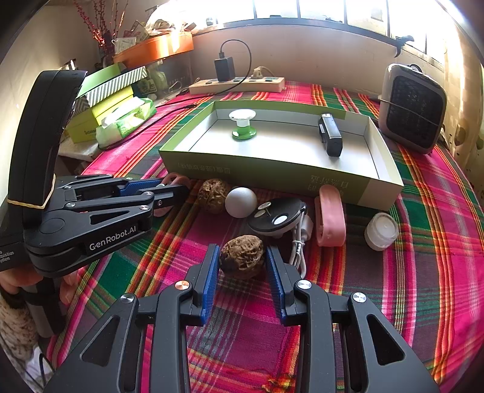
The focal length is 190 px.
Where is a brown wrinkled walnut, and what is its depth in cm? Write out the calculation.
Location: (241, 255)
Edge pixels: (241, 235), (241, 279)
Span in pixels = 279 - 235 = 44 px
Real span ~ 2.7 cm
Depth = focal length * real span / span in pixels = 190 * 2.7 / 44 = 11.7 cm
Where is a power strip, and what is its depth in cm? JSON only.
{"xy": [269, 83], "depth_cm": 36.5}
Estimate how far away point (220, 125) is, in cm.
27.0
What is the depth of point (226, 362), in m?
0.08
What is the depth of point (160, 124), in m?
0.32
